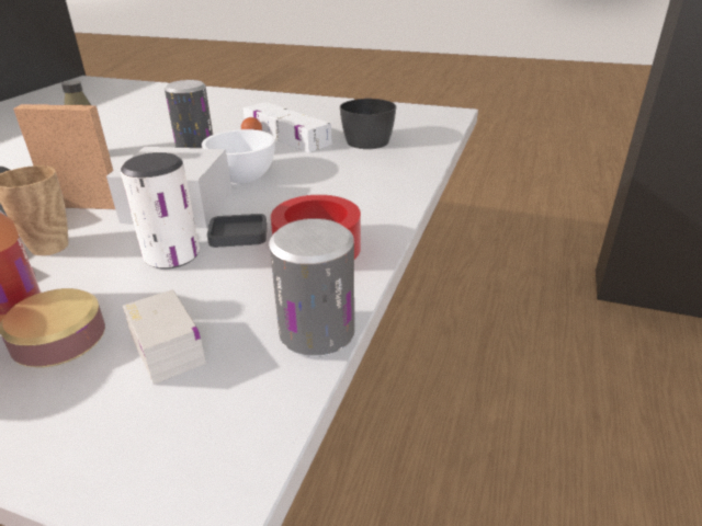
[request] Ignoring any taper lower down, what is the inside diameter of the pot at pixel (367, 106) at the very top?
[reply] Around 9.7 cm
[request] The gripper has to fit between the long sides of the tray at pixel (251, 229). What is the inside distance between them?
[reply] Around 5.1 cm
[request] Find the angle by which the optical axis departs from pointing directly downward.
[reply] Around 58 deg
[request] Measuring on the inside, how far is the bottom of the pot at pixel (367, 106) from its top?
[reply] Around 6.3 cm
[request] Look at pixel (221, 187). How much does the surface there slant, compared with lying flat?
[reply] Around 90 deg
